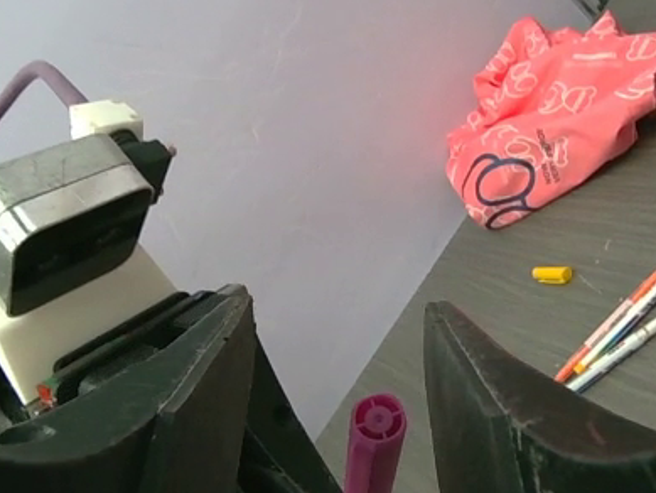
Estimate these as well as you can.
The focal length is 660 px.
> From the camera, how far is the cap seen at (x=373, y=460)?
Approximately 0.141 m.
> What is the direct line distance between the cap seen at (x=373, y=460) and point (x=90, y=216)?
0.096 m or so.
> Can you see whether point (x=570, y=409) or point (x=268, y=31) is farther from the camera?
Point (x=268, y=31) is farther.
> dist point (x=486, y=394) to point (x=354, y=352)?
Estimated: 0.763 m.
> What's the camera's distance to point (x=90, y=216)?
It's roughly 0.175 m from the lens.
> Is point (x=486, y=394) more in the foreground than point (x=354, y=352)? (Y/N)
Y
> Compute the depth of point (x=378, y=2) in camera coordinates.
0.797 m or so.
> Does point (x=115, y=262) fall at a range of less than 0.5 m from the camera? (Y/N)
Y
